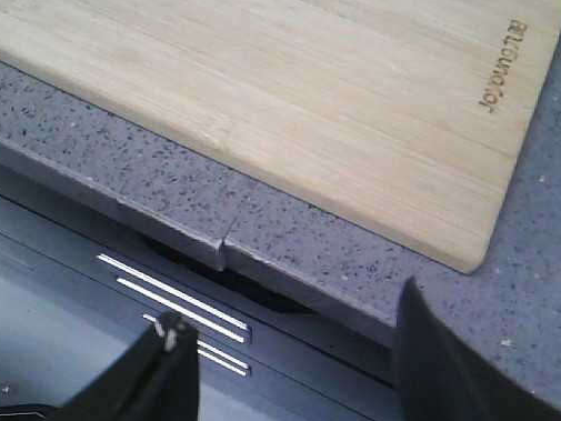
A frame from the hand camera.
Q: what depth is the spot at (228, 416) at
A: The depth is 1.098 meters.
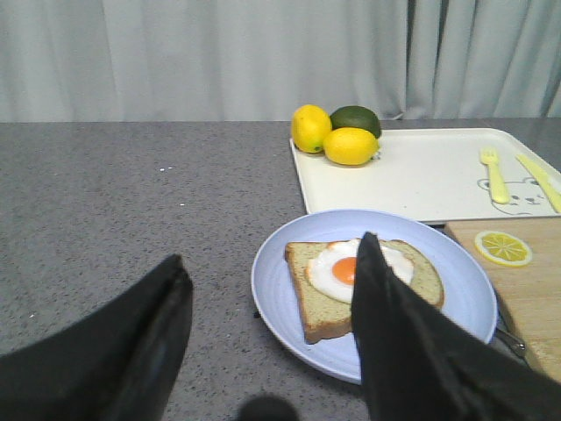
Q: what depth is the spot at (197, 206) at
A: The depth is 0.557 meters.
